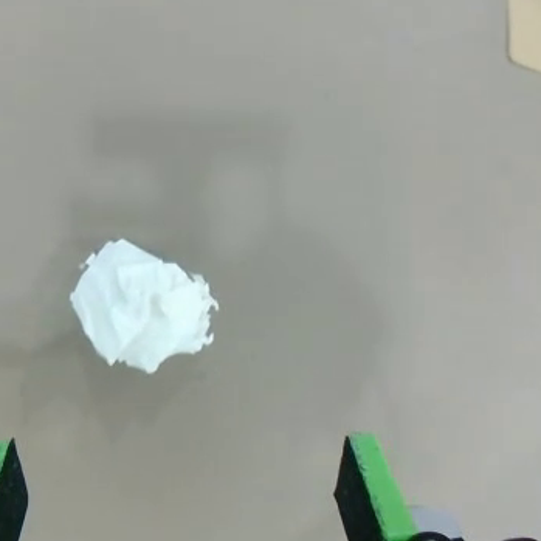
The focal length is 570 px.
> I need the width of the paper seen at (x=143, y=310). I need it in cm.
5.5
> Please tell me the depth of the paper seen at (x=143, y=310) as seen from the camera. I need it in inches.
7.8
